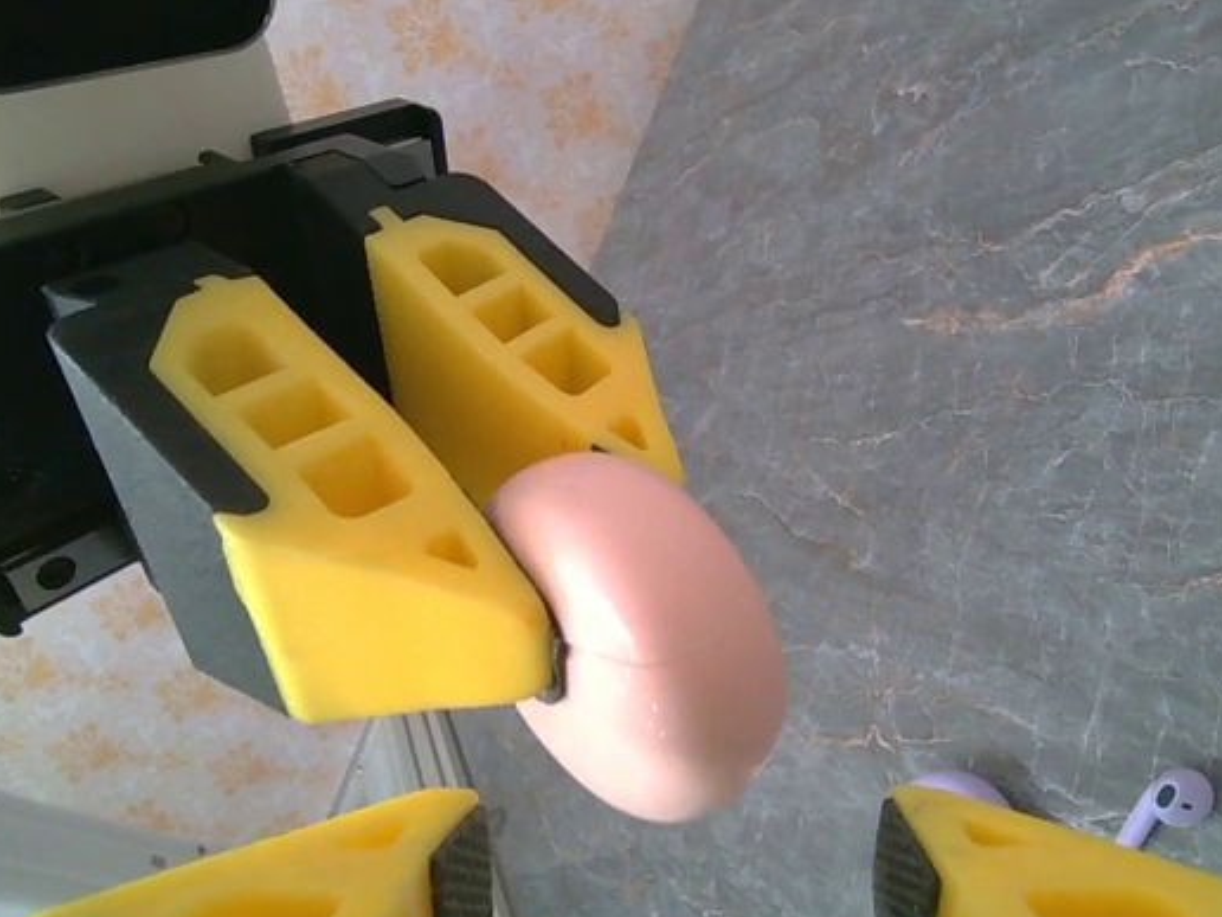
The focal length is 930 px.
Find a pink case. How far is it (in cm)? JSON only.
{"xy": [645, 645], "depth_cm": 10.1}
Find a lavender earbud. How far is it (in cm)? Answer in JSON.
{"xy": [1168, 799], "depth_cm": 23.7}
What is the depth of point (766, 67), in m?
0.55
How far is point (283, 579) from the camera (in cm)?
10.3
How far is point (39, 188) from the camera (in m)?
0.13
